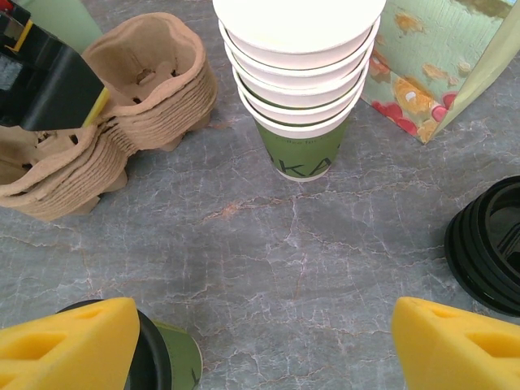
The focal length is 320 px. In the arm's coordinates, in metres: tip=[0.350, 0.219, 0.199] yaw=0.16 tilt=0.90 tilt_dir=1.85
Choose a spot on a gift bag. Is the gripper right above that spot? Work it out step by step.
Gift bag: pixel (441, 50)
Spot straight below the gripper: (298, 328)
Offset right in the image ~ 0.117 m
Offset up in the image ~ 0.178 m
Image right, in the arm's axes = (cos(yaw), sin(yaw)) = (cos(0.16), sin(0.16)) = (0.987, 0.159)
Image up, in the arm's axes = (-sin(yaw), cos(yaw)) = (-0.159, 0.987)
Move = offset right * image right + offset up * image up = 0.117 * (0.987, 0.159) + 0.178 * (-0.159, 0.987) = (0.087, 0.194) m
Target = tip + move = (0.350, 0.219) + (0.087, 0.194) = (0.437, 0.413) m
Length of the move = sqrt(0.087**2 + 0.194**2) = 0.213 m
Lined up (within 0.02 m)? 0.213 >= 0.02, so no
